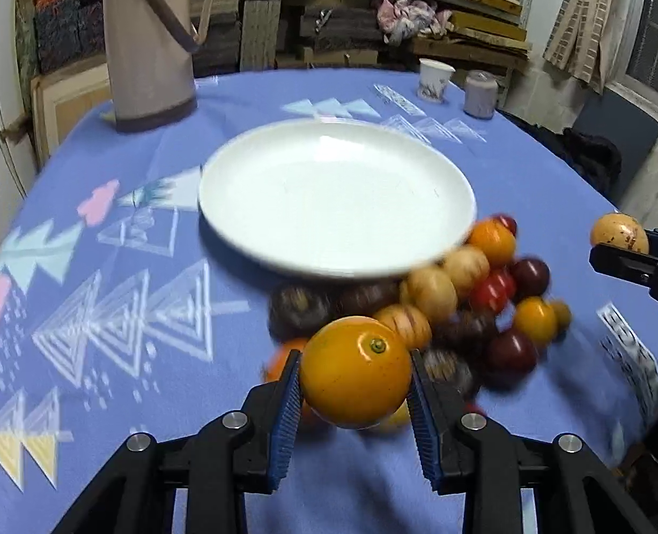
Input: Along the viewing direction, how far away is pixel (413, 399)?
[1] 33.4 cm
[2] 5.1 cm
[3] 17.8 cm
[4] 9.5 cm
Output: 4
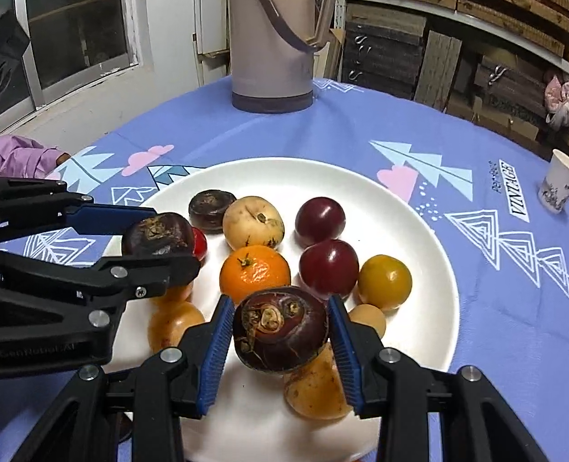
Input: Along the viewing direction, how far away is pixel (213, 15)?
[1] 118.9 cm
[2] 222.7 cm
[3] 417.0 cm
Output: 1
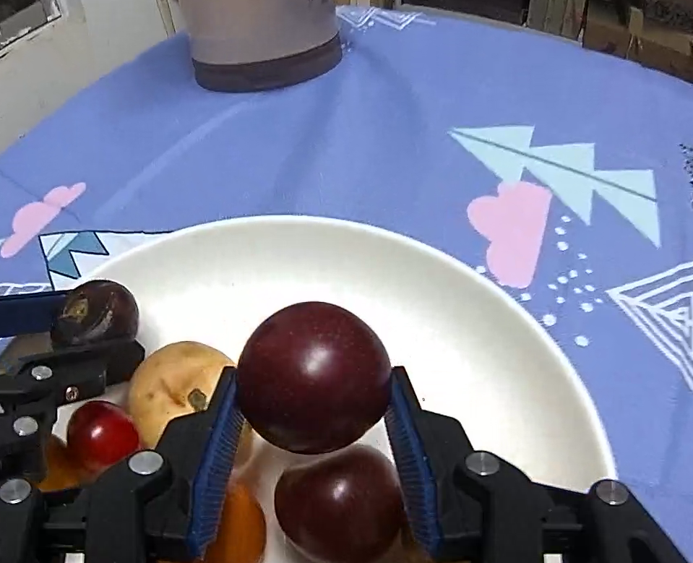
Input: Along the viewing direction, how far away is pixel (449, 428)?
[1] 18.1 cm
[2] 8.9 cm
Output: 2
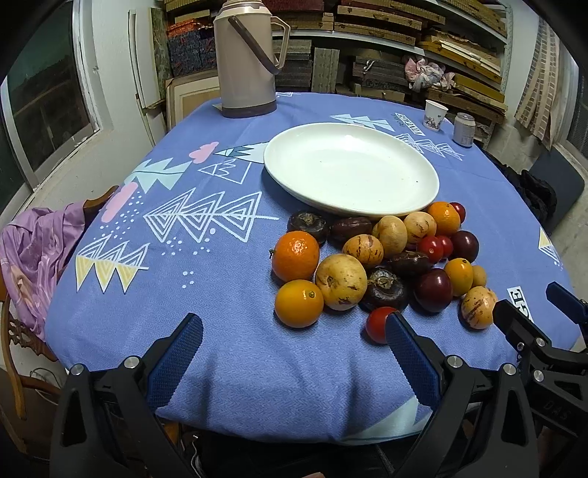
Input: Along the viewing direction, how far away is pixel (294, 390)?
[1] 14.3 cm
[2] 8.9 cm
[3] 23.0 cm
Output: 1
